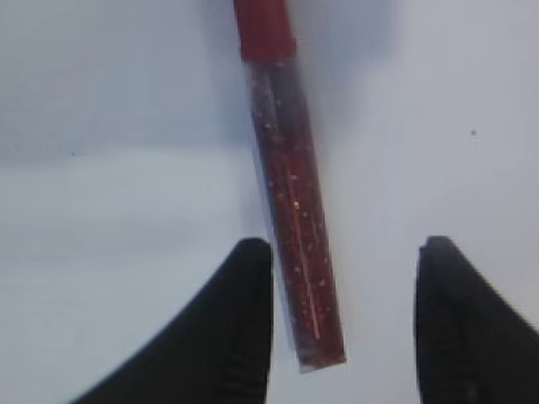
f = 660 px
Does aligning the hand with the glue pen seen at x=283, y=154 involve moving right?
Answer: no
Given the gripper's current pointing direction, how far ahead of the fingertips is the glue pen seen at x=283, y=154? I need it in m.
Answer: about 0.051 m
